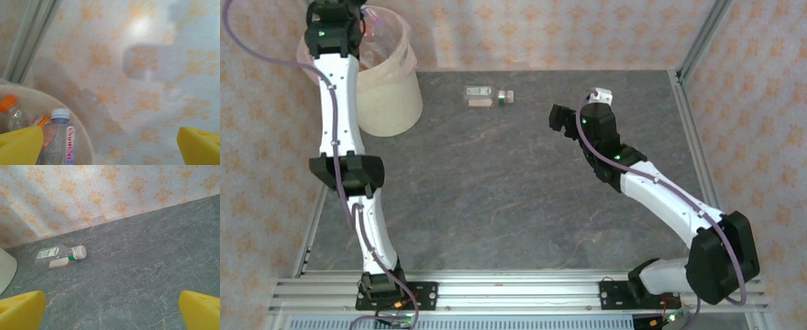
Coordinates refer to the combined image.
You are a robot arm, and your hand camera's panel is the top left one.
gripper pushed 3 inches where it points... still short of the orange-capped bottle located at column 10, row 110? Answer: Yep.
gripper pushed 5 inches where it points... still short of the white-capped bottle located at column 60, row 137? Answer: Nope.
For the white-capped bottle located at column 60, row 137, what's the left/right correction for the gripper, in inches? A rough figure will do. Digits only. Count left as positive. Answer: 3
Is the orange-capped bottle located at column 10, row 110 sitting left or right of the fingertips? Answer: left
